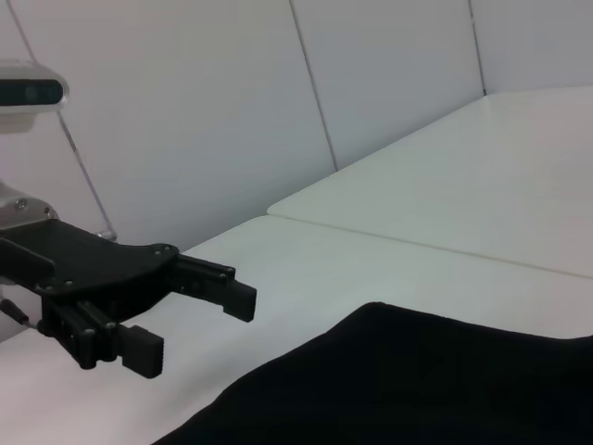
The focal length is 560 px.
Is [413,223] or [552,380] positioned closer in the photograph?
[552,380]

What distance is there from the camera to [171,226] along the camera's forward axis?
2.787 feet

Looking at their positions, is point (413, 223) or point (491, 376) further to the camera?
point (413, 223)

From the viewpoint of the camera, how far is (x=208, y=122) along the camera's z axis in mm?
857

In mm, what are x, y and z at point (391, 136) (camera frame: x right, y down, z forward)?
(168, -164, 1057)

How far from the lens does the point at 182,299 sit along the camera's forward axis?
64.9 centimetres

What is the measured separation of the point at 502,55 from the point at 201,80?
0.61 metres

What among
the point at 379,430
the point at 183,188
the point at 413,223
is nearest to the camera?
the point at 379,430

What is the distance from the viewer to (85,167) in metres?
0.77

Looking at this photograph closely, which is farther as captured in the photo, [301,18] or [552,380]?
[301,18]

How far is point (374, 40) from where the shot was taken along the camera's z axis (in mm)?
1004

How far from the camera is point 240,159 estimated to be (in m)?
0.90

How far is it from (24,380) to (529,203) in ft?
1.85

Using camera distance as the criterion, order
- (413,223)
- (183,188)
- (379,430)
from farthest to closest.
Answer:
(183,188) → (413,223) → (379,430)

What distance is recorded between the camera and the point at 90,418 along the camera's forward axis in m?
0.47

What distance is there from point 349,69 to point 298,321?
59.1 centimetres

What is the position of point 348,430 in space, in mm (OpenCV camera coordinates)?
(29, 128, 348)

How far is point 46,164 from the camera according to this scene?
0.74m

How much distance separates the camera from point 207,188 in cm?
87.2

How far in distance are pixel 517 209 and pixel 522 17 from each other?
579 mm

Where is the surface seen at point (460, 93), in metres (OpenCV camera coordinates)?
(0.318, -0.262, 1.131)

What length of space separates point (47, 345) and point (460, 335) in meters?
0.47

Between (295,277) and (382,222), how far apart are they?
0.14 metres
